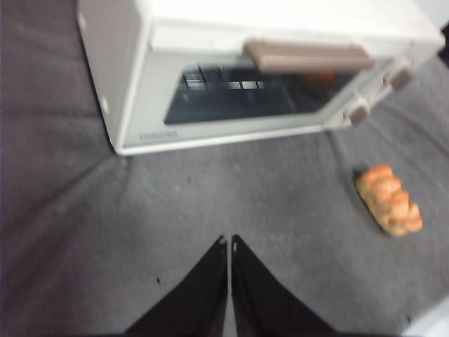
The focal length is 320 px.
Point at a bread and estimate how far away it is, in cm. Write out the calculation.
Location: (396, 214)
Edge pixels: (368, 171), (409, 232)
Span in pixels = sqrt((409 - 368)^2 + (232 - 171)^2) = 73 px
Physical span: about 10.0 cm
Distance from the camera = focal length * physical span / span in pixels = 320 * 10.0 / 73 = 43.8 cm
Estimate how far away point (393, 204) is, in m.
0.438
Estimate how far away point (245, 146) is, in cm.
44.5
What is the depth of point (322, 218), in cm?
43.6
